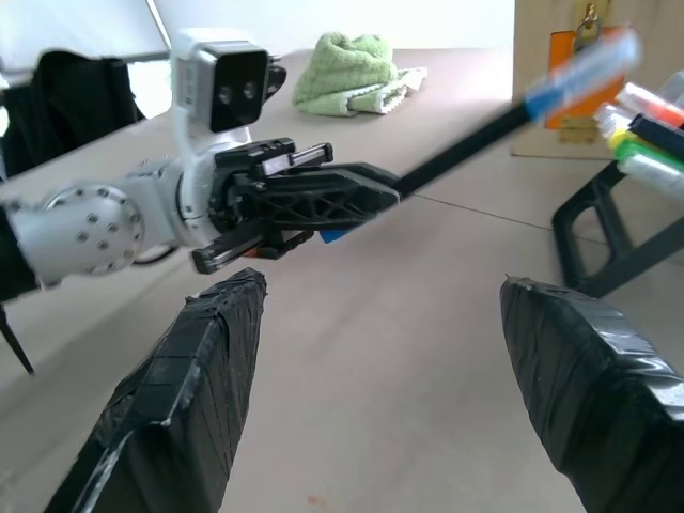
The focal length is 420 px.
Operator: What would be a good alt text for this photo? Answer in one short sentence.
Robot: A white and black robot arm holds a marker above a pale tabletop.
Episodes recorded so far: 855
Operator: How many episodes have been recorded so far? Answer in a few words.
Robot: 855 episodes
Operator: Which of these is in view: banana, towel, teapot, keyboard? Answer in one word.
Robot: Towel
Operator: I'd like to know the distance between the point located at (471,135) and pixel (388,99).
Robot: 0.351 meters
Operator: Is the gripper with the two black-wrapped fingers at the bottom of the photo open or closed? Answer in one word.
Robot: Open
